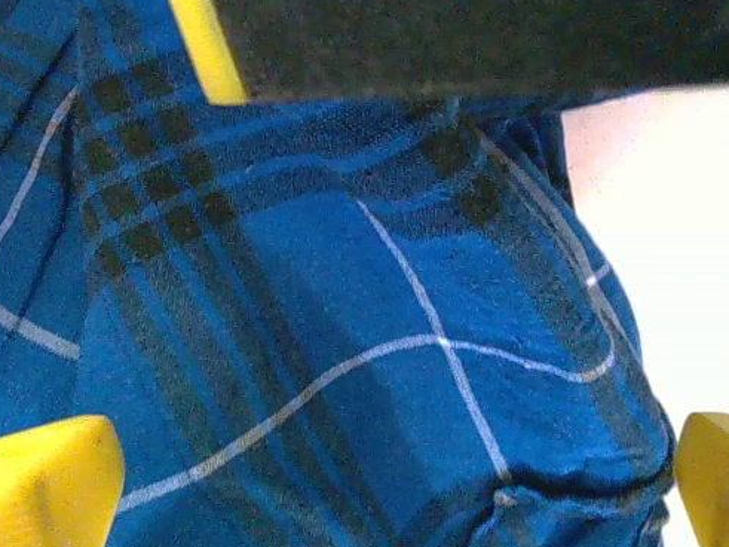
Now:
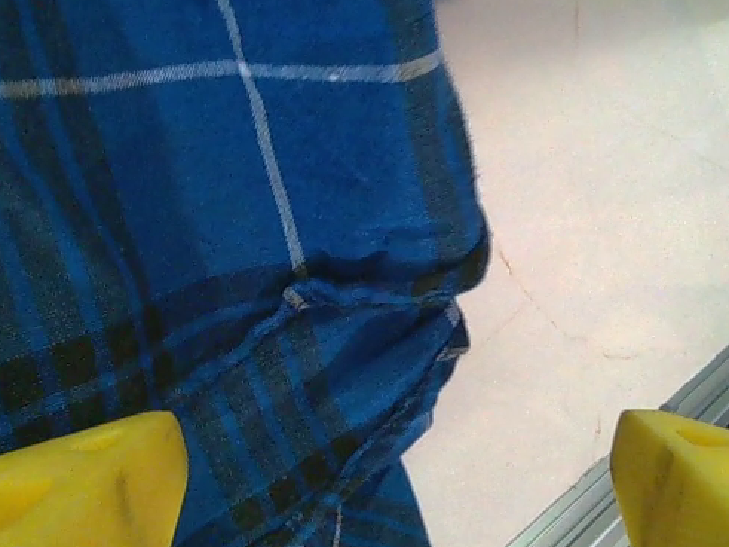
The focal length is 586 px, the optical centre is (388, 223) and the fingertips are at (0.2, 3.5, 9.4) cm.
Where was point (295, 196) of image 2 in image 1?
[496, 426]
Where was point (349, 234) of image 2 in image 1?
[550, 457]
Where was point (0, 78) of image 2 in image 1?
[268, 414]
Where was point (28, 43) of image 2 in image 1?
[279, 375]
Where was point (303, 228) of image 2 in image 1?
[505, 447]
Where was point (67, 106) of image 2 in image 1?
[312, 409]
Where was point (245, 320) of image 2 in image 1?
[466, 525]
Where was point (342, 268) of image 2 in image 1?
[546, 479]
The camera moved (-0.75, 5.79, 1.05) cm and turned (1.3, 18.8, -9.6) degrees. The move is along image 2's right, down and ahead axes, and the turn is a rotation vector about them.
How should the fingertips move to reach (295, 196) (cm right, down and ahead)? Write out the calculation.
In image 1: (496, 426)
Lens distortion: small
Without the rotation = (496, 426) rotated by (-1.3, -18.8, 9.6) degrees = (266, 441)
Disparity in y = 441 - 196 = 245 px
Pixels from centre = 441 - 223 = 218 px
Depth = (focal length · move down - pixels from centre · move ahead) / disparity = (586 · 5.79 - 218 · 1.05) / 245 = (3392.94 - 228.9) / 245 = 3164.04 / 245 = 12.9 cm
Right of the camera = (x - centre x) · depth / focal length = (295 - 388) · 12.9 / 586 = -2.0 cm
Down from the camera = (y - centre y) · depth / focal length = (196 - 223) · 12.9 / 586 = -0.6 cm
Offset = (right, down, depth) - fingertips = (-2.0, -0.6, 12.9) - (0.2, 3.5, 9.4) = (-2.2, -4.1, 3.5) cm
If I closed now, would that point be between the fingertips? no
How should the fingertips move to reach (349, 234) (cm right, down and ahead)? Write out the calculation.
In image 1: (550, 457)
Lens distortion: small
Without the rotation = (550, 457) rotated by (-1.3, -18.8, 9.6) degrees = (314, 474)
Disparity in y = 474 - 234 = 240 px
Pixels from centre = 474 - 223 = 251 px
Depth = (focal length · move down - pixels from centre · move ahead) / disparity = (586 · 5.79 - 251 · 1.05) / 240 = (3392.94 - 263.55) / 240 = 3129.39 / 240 = 13.0 cm
Right of the camera = (x - centre x) · depth / focal length = (349 - 388) · 13.0 / 586 = -0.9 cm
Down from the camera = (y - centre y) · depth / focal length = (234 - 223) · 13.0 / 586 = 0.2 cm
Offset = (right, down, depth) - fingertips = (-0.9, 0.2, 13.0) - (0.2, 3.5, 9.4) = (-1.1, -3.3, 3.6) cm
If I closed now, would that point be between the fingertips? no
